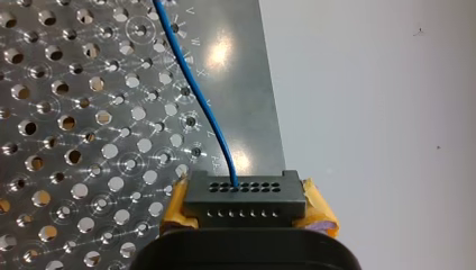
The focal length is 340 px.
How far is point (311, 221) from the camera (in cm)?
11.0
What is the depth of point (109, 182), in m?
0.20
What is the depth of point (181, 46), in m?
0.22
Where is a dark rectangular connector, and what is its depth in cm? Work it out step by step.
Pixel: (265, 204)
Edges: (185, 199), (304, 199)
Size in pixels = 304 - 185 = 119 px
Real size ≈ 3.9 cm
Depth = focal length × real size / size in pixels = 340 × 3.9 / 119 = 11.1 cm
